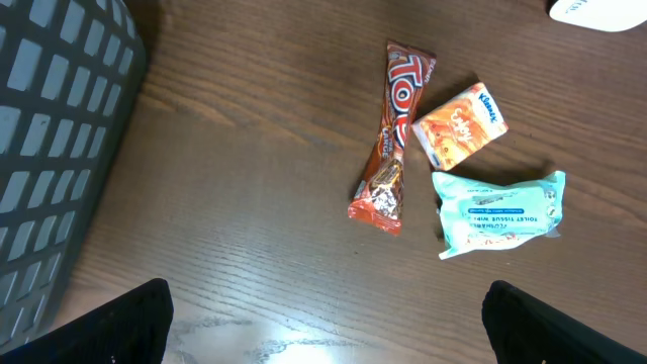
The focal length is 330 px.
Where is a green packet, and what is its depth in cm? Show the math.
Pixel: (495, 215)
Opposite edges: (440, 215), (561, 214)
Apparent size = sqrt((561 - 440)^2 + (215 - 214)^2) = 121 px
True size: about 10.8 cm
Depth = focal length * true size / apparent size = 330 * 10.8 / 121 = 29.5 cm
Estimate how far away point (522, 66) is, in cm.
33.0
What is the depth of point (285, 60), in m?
0.32
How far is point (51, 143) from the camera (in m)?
0.21
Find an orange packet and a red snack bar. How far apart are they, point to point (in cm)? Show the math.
Orange packet: pixel (455, 130), depth: about 29.7 cm
Red snack bar: pixel (376, 205), depth: about 30.1 cm
Gap across the image: about 9.9 cm
Depth gap = 30.1 - 29.7 = 0.4 cm
Straight-line distance = sqrt(gap across the image^2 + depth gap^2) = sqrt(9.9^2 + 0.4^2) = 9.9 cm
